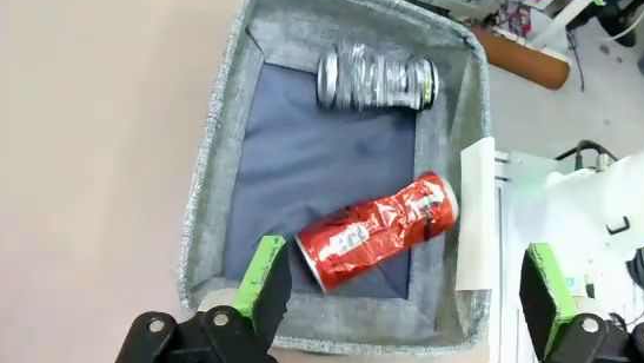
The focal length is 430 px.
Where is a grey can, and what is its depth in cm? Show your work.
Position in the image: (377, 80)
Edges: (316, 74), (438, 79)
Apparent span = √((438 - 316)² + (79 - 74)²) = 122 px
True span ≈ 12.5 cm
Depth = focal length × true span / apparent span = 430 × 12.5 / 122 = 44.1 cm
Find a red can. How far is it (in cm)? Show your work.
Position in the image: (377, 230)
Edges: (366, 202), (393, 254)
Apparent span = √((393 - 366)² + (254 - 202)²) = 59 px
True span ≈ 4.7 cm
Depth = focal length × true span / apparent span = 430 × 4.7 / 59 = 34.3 cm
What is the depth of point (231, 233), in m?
0.331
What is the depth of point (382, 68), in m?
0.420
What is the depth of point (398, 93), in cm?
42.2
